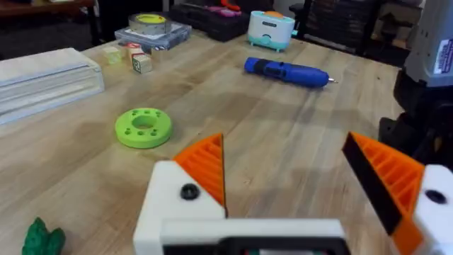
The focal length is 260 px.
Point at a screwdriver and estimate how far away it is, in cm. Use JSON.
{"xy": [287, 71], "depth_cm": 61.3}
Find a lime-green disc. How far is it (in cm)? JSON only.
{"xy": [144, 127], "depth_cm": 43.3}
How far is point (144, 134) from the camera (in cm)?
39.2
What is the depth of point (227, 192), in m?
0.349
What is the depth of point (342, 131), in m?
0.499
